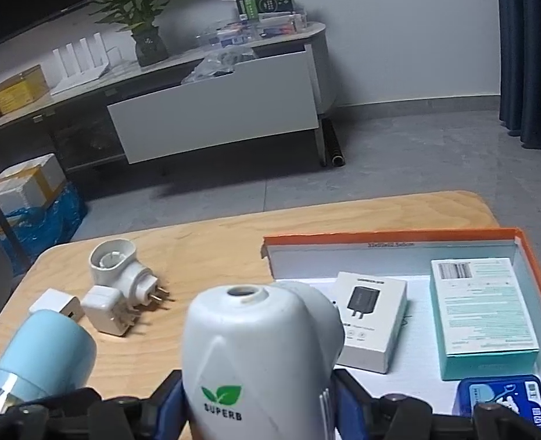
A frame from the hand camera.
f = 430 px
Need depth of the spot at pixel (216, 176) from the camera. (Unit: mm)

Roughly 1501 millimetres from the viewpoint.

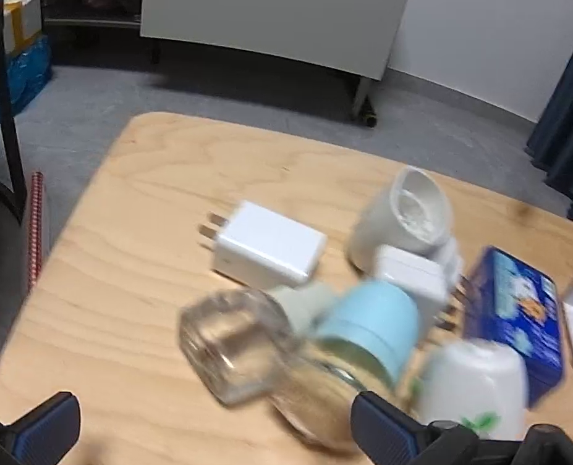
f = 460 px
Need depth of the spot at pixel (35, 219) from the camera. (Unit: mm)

Roughly 513 millimetres from the viewpoint.

